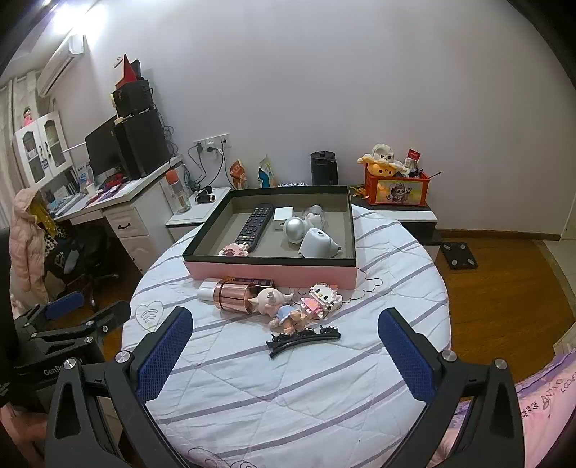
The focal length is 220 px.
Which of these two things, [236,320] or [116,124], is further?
[116,124]

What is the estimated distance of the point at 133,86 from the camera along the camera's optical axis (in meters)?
0.769

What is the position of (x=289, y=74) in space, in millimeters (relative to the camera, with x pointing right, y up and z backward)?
(28, 896, -897)

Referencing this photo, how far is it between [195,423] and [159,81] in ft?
5.254

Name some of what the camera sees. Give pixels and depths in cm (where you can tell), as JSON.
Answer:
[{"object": "remote", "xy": [254, 225], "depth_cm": 45.1}, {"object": "white charger", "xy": [283, 214]}, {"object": "black hair clip", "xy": [304, 340], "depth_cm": 26.1}]

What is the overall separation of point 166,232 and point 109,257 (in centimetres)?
87.5

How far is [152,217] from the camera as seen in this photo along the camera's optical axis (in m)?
1.051

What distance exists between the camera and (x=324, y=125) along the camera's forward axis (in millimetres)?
1059

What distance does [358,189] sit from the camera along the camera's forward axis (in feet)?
3.878

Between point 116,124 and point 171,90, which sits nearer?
point 116,124

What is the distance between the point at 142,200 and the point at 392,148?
1.389 m

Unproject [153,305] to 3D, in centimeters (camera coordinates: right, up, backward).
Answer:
(-23.3, -10.4, -33.8)

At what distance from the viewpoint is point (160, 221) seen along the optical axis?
3.693 ft

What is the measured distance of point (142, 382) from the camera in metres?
0.057

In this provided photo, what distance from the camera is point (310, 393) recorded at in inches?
8.20

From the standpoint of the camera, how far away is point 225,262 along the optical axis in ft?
1.110

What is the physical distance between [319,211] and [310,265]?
0.179m

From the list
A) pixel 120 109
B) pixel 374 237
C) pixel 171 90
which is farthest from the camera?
pixel 171 90
